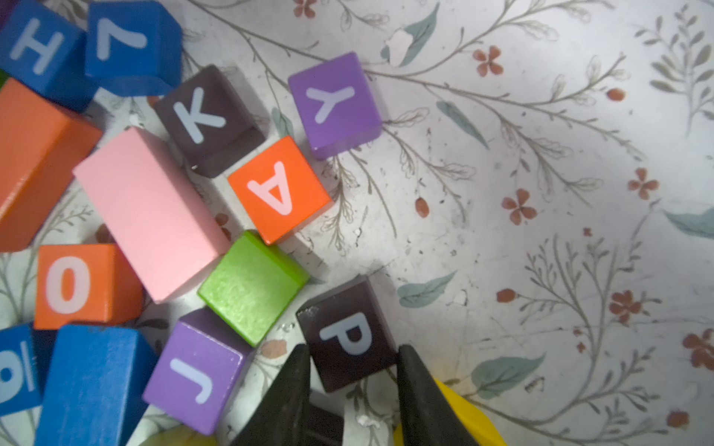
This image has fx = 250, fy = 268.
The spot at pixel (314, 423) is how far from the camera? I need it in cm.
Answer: About 9.5 centimetres
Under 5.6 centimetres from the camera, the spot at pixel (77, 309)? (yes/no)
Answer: No
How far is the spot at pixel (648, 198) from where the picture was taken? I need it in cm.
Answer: About 10.9 centimetres
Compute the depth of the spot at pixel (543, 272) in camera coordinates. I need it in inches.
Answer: About 4.2 inches
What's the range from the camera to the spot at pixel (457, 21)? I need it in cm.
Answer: About 11.5 centimetres
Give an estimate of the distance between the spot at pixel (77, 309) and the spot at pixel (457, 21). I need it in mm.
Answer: About 192 millimetres
